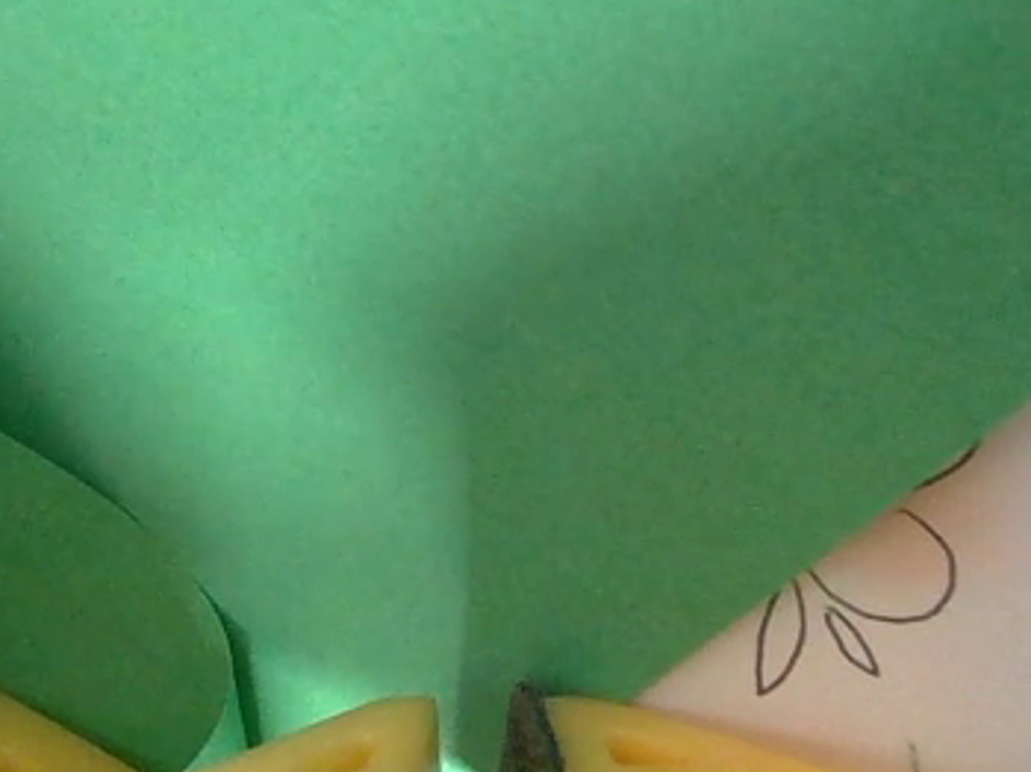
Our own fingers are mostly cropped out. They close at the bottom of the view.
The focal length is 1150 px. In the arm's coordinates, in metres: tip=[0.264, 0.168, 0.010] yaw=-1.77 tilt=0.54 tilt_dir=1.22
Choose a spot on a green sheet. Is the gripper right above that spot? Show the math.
Green sheet: at (493, 101)
Where the gripper would land: (505, 733)
Offset right in the picture ≈ 0.000 m
Offset up in the picture ≈ 0.052 m
Picture right, in the arm's axes = (cos(yaw), sin(yaw)) = (cos(-1.77), sin(-1.77)) = (-0.198, -0.980)
Picture up, in the arm's axes = (-sin(yaw), cos(yaw)) = (0.980, -0.198)
Move = offset right · picture right + offset up · picture up = 0.000 · (-0.198, -0.980) + 0.052 · (0.980, -0.198) = (0.051, -0.010) m
Goal = tip + move = (0.264, 0.168) + (0.051, -0.010) = (0.315, 0.158) m
Length of the move = √(0.051² + (-0.010)²) = 0.052 m
Lined up (within 0.02 m)? 0.052 ≥ 0.02, so no
